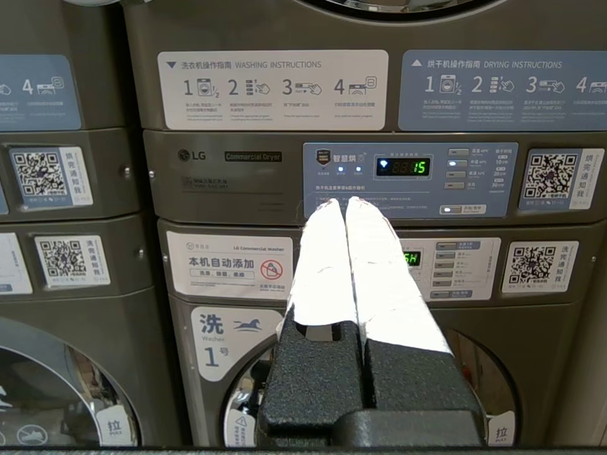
Tell me how much more distant the point at x=532, y=393 is than the point at x=226, y=64. 210 mm
Is the point at x=368, y=84 farther from the camera than the point at x=602, y=290, or is it the other way around? The point at x=602, y=290
How much is the distance from the point at x=602, y=290 to the point at x=176, y=88? 753 mm
In this picture, how far from the camera is the point at x=374, y=127? 522 mm
I'd like to know the distance between the point at x=368, y=84 and the point at x=374, y=127. 52 mm
